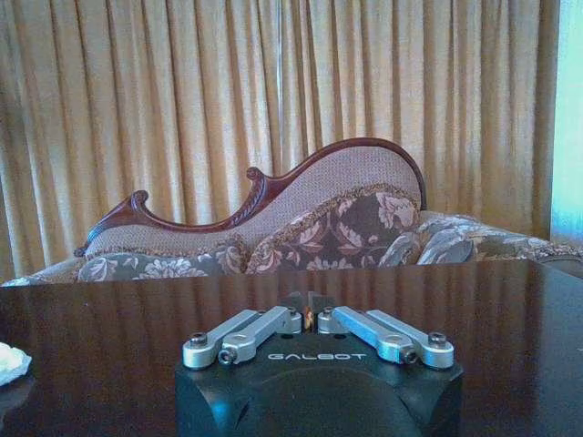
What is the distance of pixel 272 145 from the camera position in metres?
2.160

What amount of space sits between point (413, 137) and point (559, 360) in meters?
2.086

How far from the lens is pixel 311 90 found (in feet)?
7.062

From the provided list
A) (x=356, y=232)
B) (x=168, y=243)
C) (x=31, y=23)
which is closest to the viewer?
(x=356, y=232)

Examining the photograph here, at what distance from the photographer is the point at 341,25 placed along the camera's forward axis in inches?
83.32

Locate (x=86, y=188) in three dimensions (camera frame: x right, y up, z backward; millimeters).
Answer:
(-1263, 198, -2227)

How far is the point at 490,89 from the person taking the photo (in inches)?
85.41

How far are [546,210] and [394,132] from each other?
106.3 cm

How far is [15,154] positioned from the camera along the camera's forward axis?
2.186 m

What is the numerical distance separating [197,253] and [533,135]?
2.115 meters

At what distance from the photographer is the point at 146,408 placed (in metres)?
0.246

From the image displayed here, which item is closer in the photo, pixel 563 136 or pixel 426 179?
pixel 563 136

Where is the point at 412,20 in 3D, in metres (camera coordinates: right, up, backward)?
(0.738, 1.190, -2.103)

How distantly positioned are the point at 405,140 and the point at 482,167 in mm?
505

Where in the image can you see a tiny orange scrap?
[310,320]

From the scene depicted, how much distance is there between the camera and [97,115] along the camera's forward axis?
84.88 inches

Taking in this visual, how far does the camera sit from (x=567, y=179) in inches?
68.33

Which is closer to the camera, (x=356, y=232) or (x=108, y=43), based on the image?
(x=356, y=232)

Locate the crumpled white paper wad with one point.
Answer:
(10, 362)
